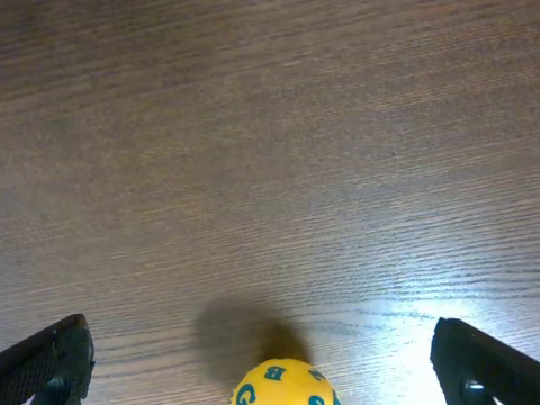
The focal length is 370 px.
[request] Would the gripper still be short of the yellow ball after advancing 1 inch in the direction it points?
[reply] Yes
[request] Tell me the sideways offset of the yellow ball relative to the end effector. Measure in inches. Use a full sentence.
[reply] To line the gripper up with the yellow ball, it needs to move 0.3 inches right.
